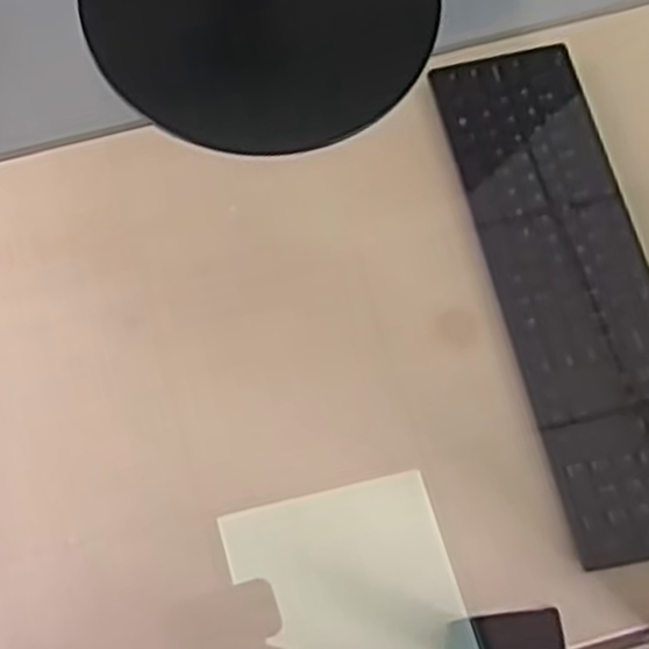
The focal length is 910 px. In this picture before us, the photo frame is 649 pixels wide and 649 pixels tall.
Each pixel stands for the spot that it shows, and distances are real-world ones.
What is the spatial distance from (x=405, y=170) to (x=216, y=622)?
413 millimetres

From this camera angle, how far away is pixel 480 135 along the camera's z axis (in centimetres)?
82.1

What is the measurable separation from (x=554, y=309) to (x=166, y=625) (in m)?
0.398

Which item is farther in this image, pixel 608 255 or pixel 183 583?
pixel 608 255

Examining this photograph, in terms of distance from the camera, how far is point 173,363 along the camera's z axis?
756 millimetres

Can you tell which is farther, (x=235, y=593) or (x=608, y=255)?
(x=608, y=255)

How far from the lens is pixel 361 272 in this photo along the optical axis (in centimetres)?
79.7

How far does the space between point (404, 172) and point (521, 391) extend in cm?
21.2

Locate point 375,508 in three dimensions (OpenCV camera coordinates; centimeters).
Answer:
(3.5, 13.9, 70.3)

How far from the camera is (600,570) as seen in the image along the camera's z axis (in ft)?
2.395

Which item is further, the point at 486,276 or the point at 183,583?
the point at 486,276

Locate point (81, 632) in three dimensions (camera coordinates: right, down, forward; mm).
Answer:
(-186, 237, 684)

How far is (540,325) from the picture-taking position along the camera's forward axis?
2.528ft

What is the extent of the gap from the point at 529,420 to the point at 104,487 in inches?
13.55

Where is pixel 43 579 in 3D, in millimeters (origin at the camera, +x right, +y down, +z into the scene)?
(-218, 199, 687)

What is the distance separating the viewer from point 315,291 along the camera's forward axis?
79.3 cm

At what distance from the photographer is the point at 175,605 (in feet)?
2.332

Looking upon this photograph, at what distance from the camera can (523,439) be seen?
75.9 cm

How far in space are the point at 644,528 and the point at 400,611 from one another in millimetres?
194

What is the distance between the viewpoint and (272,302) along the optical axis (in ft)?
2.571

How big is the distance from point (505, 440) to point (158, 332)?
293 millimetres
